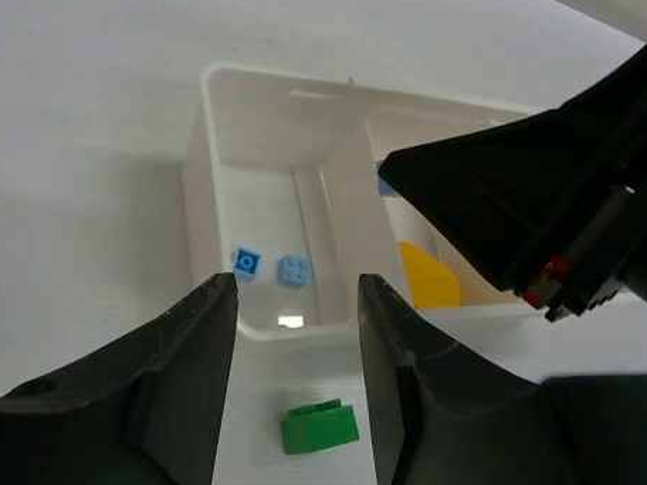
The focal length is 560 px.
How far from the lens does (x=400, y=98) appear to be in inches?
13.08

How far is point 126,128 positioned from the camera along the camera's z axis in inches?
13.47

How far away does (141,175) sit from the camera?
33.6 centimetres

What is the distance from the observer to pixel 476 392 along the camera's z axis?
0.072 metres

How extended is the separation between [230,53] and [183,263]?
0.168 m

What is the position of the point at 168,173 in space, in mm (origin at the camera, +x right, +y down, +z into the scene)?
(-97, -43, 344)

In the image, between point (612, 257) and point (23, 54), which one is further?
point (23, 54)

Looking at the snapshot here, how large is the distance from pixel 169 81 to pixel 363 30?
0.192 metres

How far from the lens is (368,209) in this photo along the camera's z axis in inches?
13.30

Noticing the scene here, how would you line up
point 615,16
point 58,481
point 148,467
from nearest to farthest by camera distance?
point 58,481 < point 148,467 < point 615,16

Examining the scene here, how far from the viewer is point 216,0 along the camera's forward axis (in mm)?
413

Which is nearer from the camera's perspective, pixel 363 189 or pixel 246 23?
pixel 363 189

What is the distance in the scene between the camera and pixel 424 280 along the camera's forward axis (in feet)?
1.165

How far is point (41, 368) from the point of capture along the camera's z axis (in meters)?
0.275

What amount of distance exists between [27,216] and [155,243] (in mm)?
68

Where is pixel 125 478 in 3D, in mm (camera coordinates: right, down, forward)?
(-24, 29, 69)

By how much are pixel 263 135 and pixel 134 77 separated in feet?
0.320

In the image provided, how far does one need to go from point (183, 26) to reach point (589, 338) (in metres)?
0.406

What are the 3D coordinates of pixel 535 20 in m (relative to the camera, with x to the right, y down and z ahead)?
(0.242, -0.253, 0.620)

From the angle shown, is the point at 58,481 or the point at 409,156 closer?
the point at 58,481

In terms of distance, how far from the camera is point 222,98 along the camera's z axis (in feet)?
0.977

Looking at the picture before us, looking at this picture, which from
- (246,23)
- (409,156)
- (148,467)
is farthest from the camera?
(246,23)

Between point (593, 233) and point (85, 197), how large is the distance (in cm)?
26.3
